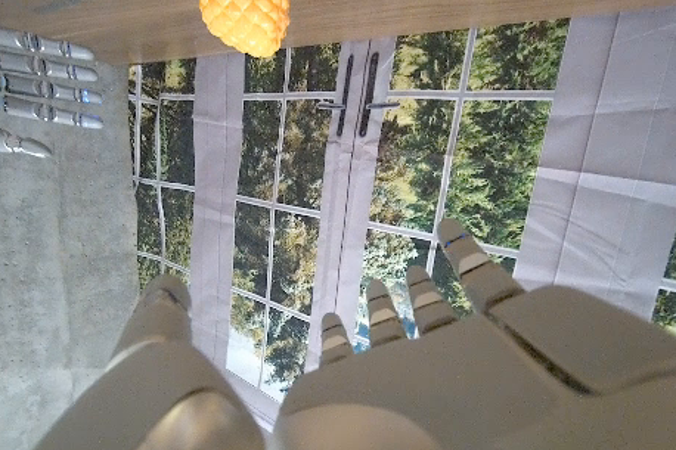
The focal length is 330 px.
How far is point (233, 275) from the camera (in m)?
0.771
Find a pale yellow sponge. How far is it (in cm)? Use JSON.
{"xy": [244, 6], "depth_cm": 35.7}
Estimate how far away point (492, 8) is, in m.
0.411
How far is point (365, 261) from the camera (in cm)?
58.4
